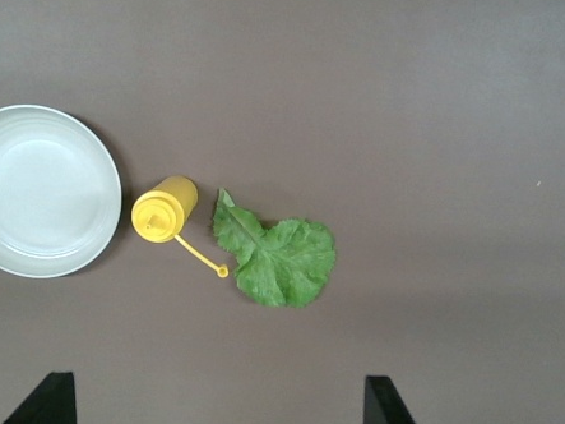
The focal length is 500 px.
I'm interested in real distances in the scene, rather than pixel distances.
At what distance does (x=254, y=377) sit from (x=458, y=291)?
27.6 centimetres

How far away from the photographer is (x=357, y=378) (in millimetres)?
635

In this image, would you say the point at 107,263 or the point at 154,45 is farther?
the point at 107,263

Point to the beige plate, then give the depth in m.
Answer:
(32, 190), 0.556 m

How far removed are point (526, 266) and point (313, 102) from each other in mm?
331

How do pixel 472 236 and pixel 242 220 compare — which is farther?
pixel 472 236

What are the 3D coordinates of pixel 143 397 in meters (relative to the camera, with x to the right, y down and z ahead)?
(-0.178, 0.237, 0.621)

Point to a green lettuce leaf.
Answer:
[279, 261]

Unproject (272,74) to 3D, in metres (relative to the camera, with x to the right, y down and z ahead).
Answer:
(-0.012, -0.154, 0.554)

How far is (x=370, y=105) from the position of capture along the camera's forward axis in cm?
56.8

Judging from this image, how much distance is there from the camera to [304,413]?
2.098 feet

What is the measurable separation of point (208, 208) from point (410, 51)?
29.1cm

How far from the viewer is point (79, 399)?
61.5 cm

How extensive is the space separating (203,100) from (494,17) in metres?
0.338

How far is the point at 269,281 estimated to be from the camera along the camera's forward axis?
1.900 ft

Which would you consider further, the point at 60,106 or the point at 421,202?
the point at 421,202

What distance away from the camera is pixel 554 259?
62.1cm

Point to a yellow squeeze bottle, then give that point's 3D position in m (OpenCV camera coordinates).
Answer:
(162,210), at (-0.105, -0.002, 0.426)

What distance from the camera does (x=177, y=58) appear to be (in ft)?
1.779

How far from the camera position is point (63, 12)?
20.63 inches
